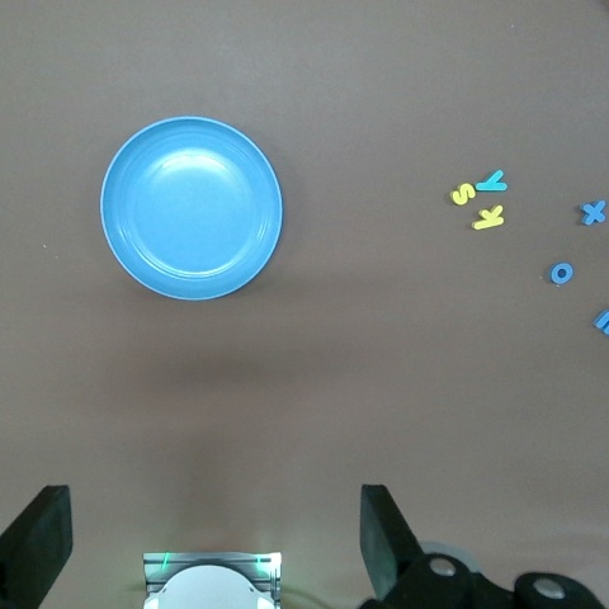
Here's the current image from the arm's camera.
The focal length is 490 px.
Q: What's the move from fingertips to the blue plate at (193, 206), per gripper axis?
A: Left 5.2 centimeters, up 14.4 centimeters, forward 40.0 centimeters.
